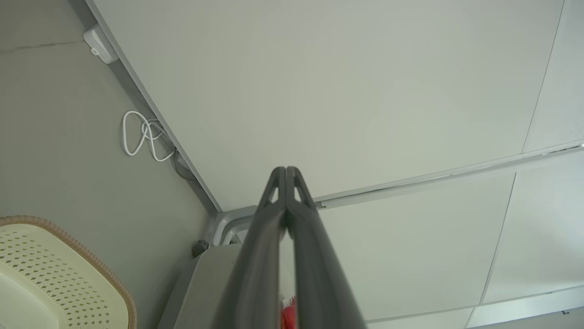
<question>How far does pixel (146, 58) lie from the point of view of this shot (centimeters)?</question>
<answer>Maybe 61.3 cm.</answer>
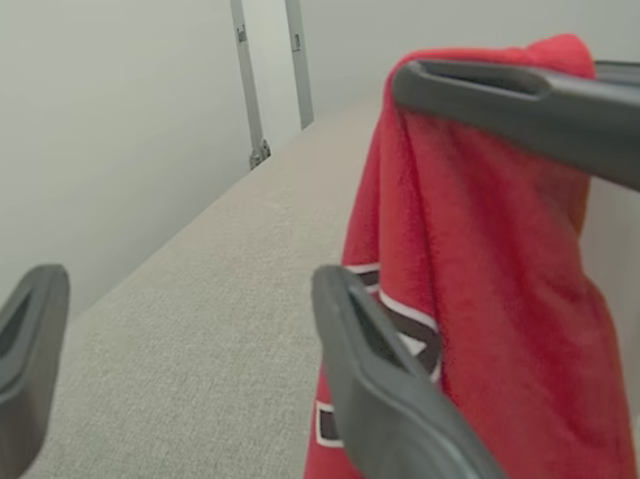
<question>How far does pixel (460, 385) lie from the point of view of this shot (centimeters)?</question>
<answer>Maybe 15.1 cm.</answer>
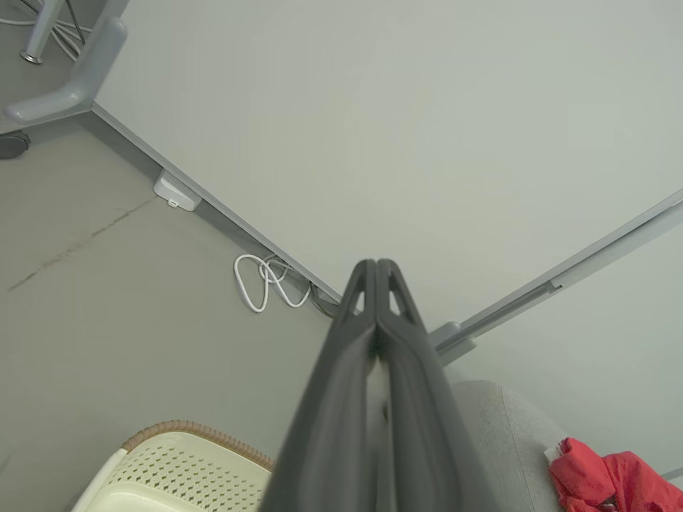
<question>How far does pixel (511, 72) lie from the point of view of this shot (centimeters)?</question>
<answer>Maybe 56.6 cm.</answer>
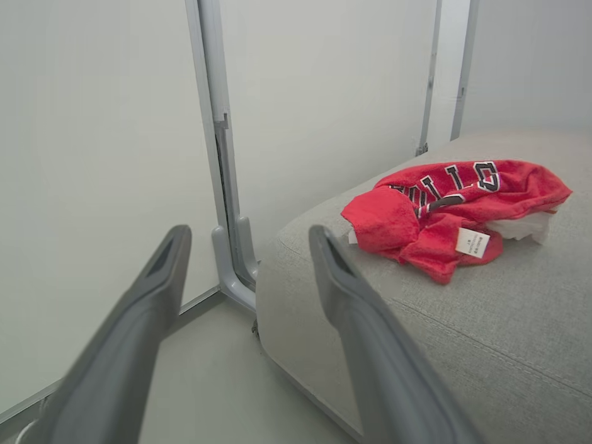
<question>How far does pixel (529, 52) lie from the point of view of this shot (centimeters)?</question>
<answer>Maybe 108.7 cm.</answer>
